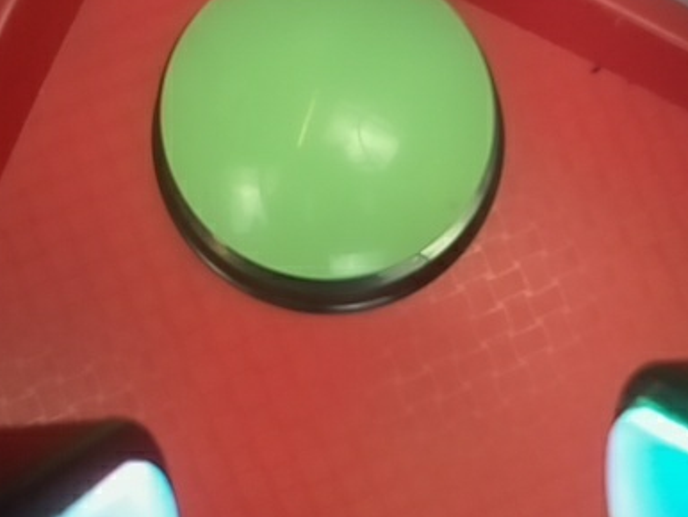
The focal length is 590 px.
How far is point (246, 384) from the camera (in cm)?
14.9
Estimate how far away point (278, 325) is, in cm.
15.1
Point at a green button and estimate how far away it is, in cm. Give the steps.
Location: (327, 122)
Edge pixels: (155, 131), (499, 131)
Span in the image = 499 - 155 = 344 px
Real span: about 7.1 cm
Distance = focal length * real span / span in the image = 590 * 7.1 / 344 = 12.2 cm
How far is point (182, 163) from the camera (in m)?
0.12
